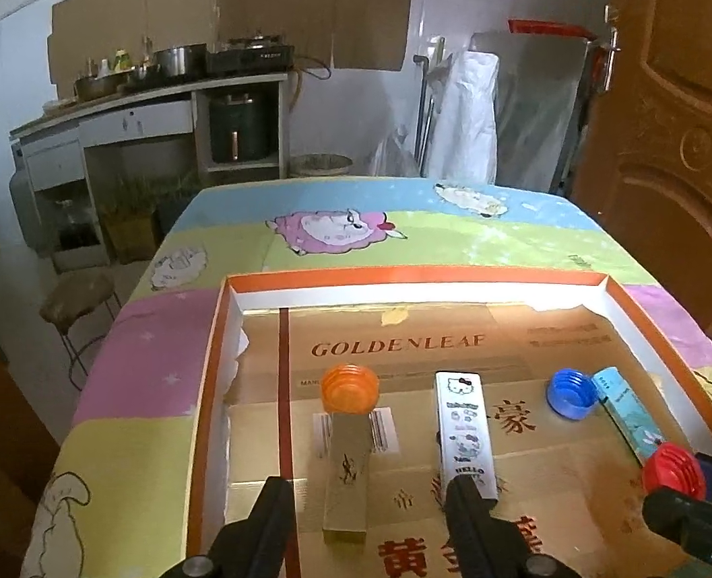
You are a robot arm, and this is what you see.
Input: What's the depth to the orange cap at 349,387? Tell me briefly.
Output: The orange cap at 349,387 sits about 20.7 centimeters away.
Input: From where this photo was taken, how far away is the gold box at 347,485? Tell me briefly.
Output: The depth is 15.7 centimeters.
Input: The Hello Kitty box at 463,431 is how far from the gold box at 347,485? Tell me briefly.
Output: Around 6.5 centimeters, point to point.
Input: Which one is farther, camera-wise: the Hello Kitty box at 463,431 or pixel 547,558? Tell me briefly.
Output: The Hello Kitty box at 463,431 sits farther back.
Input: how much farther is pixel 411,146 compared to pixel 420,187
Tell me briefly.
Output: by 140.9 centimeters
Input: Which of pixel 141,100 or pixel 618,503 is the shorter distance from the camera? Tell me briefly.
Output: I'd say pixel 618,503.
